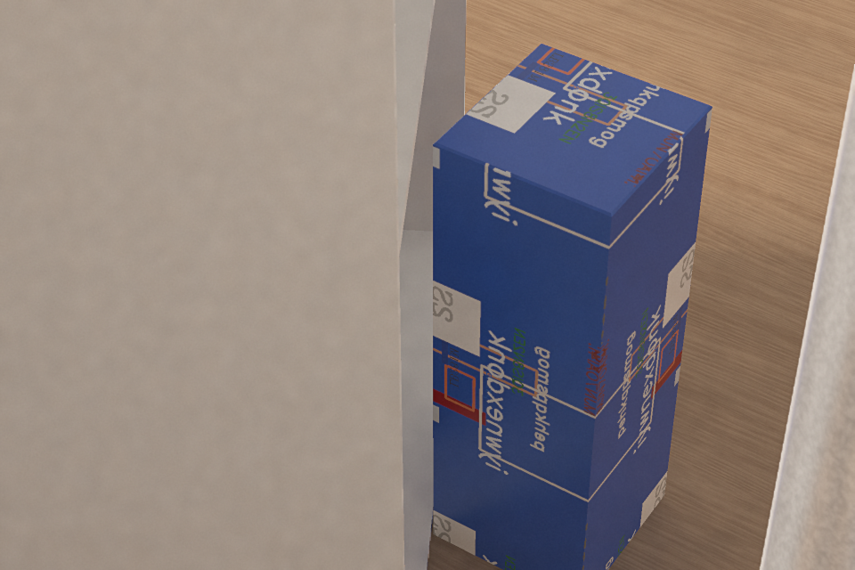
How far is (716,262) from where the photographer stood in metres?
0.92

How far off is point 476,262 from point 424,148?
230 mm

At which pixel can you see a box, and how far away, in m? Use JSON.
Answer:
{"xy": [560, 309], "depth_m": 0.662}

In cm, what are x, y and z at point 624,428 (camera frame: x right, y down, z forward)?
(7.6, 5.6, 72.1)

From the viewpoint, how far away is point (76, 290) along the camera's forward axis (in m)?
0.55

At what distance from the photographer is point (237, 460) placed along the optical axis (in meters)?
0.59

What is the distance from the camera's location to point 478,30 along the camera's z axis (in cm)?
106.8

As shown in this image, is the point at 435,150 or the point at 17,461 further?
the point at 435,150

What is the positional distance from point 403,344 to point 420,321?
0.02m

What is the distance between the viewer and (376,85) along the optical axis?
1.597 ft

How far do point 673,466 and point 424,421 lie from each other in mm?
112

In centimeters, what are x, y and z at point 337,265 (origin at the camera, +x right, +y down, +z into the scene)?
(-2.5, -0.5, 53.0)

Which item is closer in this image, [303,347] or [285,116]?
[285,116]

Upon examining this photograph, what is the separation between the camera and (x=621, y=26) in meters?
1.07

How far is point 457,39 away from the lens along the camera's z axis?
0.85 meters

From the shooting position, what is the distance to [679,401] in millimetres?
849

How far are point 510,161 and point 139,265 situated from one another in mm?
158

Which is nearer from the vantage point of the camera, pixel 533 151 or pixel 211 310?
pixel 211 310
